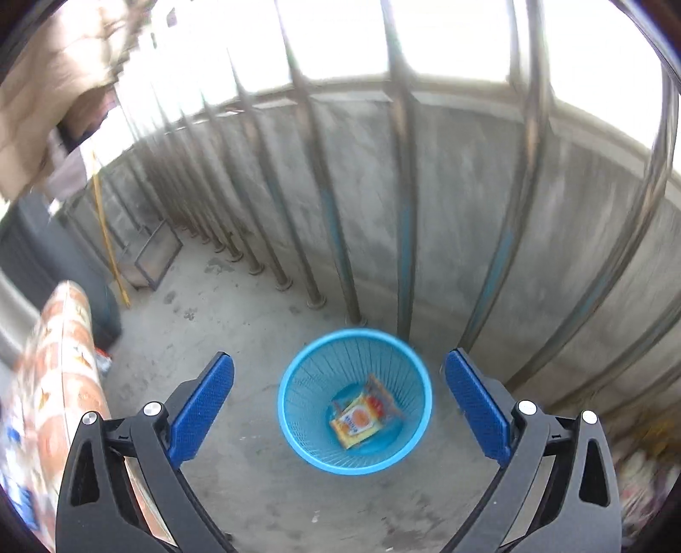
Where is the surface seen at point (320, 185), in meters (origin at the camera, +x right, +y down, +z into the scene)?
(-0.030, -0.158, 0.409)

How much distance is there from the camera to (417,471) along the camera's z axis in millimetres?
436

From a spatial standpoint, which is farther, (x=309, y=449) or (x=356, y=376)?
(x=356, y=376)

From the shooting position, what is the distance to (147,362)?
0.75 m

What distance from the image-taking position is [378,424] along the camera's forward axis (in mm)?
493

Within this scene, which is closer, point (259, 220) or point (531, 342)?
point (531, 342)

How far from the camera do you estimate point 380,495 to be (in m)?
0.42

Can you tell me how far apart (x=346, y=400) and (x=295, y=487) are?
0.826ft

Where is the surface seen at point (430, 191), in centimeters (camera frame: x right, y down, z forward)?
(17.1, -16.7, 44.4)

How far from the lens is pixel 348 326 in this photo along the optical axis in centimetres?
72.3

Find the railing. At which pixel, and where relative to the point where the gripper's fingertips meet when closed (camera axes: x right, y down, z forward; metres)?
(402, 238), offset (0.094, -0.100, 0.248)

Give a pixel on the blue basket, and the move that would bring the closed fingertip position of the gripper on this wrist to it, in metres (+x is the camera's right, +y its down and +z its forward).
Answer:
[298,443], offset (-0.064, 0.219, 0.226)

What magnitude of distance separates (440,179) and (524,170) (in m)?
0.23

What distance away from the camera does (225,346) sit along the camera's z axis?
75.0cm

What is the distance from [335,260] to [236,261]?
62.5 cm

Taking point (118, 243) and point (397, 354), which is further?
point (118, 243)

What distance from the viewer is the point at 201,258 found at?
1087mm

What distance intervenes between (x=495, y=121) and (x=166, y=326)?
45.01 inches

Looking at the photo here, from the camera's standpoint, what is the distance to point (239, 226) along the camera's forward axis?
812 mm
